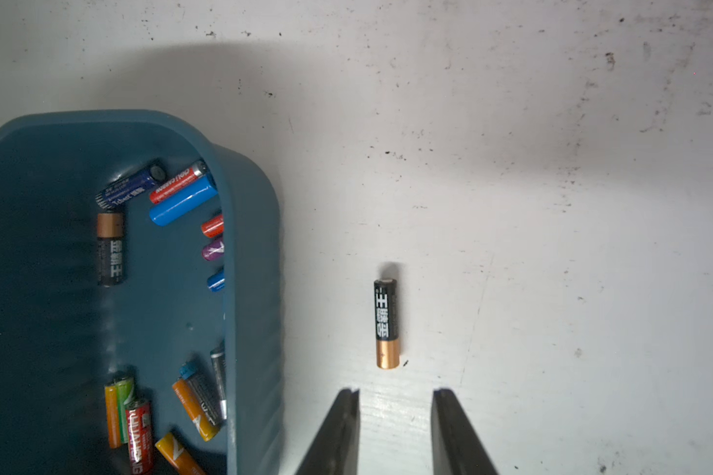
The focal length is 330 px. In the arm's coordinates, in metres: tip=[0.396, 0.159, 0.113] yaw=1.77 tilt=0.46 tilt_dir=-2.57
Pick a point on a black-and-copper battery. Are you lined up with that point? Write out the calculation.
Black-and-copper battery: at (384, 286)
Where the gripper would land: (420, 305)
Gap right in the picture ≈ -0.019 m
Gap up in the picture ≈ 0.012 m
Picture right, in the arm's axes = (cos(yaw), sin(yaw)) = (cos(1.77), sin(1.77)) = (-0.198, 0.980)
Picture up, in the arm's axes = (-sin(yaw), cos(yaw)) = (-0.980, -0.198)
Move = gap right × picture right + gap up × picture up = -0.019 × (-0.198, 0.980) + 0.012 × (-0.980, -0.198) = (-0.008, -0.021) m
Goal = tip + move = (0.396, 0.159) + (-0.008, -0.021) = (0.388, 0.138) m
Distance to move = √((-0.008)² + (-0.021)²) = 0.022 m
Lined up (within 0.02 m)? 0.022 ≥ 0.02, so no
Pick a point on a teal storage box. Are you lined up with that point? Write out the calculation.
Teal storage box: at (56, 329)
Where the gripper would land: (420, 305)
Gap right in the picture ≈ -0.233 m
Gap up in the picture ≈ -0.019 m
Picture right, in the arm's axes = (cos(yaw), sin(yaw)) = (cos(1.77), sin(1.77)) = (-0.198, 0.980)
Picture up, in the arm's axes = (-sin(yaw), cos(yaw)) = (-0.980, -0.198)
Move = gap right × picture right + gap up × picture up = -0.233 × (-0.198, 0.980) + (-0.019) × (-0.980, -0.198) = (0.065, -0.225) m
Goal = tip + move = (0.396, 0.159) + (0.065, -0.225) = (0.461, -0.066) m
Distance to move = √(0.065² + (-0.225)²) = 0.234 m
Lined up (within 0.02 m)? 0.234 ≥ 0.02, so no
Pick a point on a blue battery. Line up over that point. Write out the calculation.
Blue battery: at (147, 179)
Where the gripper would land: (420, 305)
Gap right in the picture ≈ -0.176 m
Gap up in the picture ≈ 0.072 m
Picture right, in the arm's axes = (cos(yaw), sin(yaw)) = (cos(1.77), sin(1.77)) = (-0.198, 0.980)
Picture up, in the arm's axes = (-sin(yaw), cos(yaw)) = (-0.980, -0.198)
Move = gap right × picture right + gap up × picture up = -0.176 × (-0.198, 0.980) + 0.072 × (-0.980, -0.198) = (-0.036, -0.187) m
Goal = tip + move = (0.396, 0.159) + (-0.036, -0.187) = (0.360, -0.028) m
Distance to move = √((-0.036)² + (-0.187)²) = 0.190 m
Lined up to begin with (within 0.02 m)? 0.190 ≥ 0.02, so no
